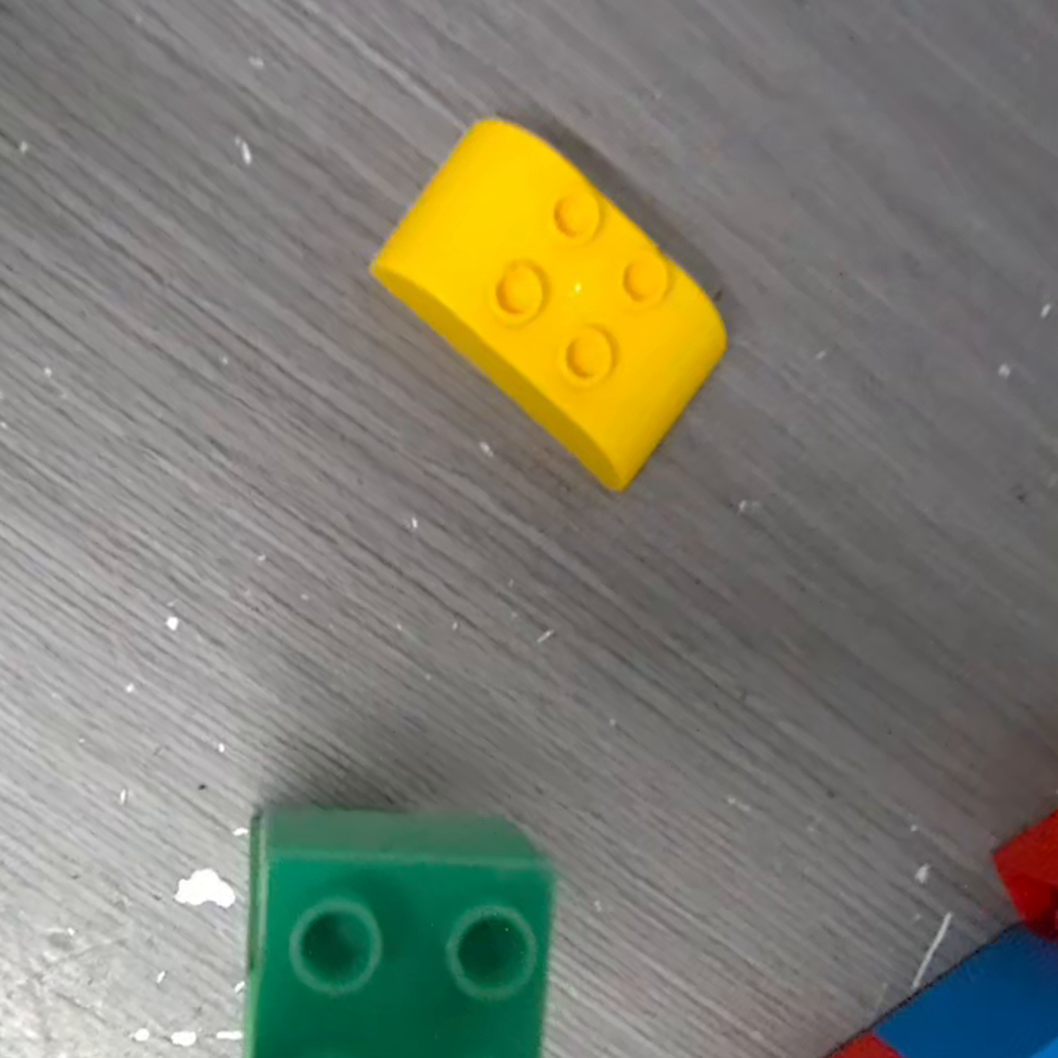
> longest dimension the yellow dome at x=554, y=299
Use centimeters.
Roughly 6 cm.
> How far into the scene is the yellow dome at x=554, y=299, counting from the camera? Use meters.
Depth: 0.18 m.
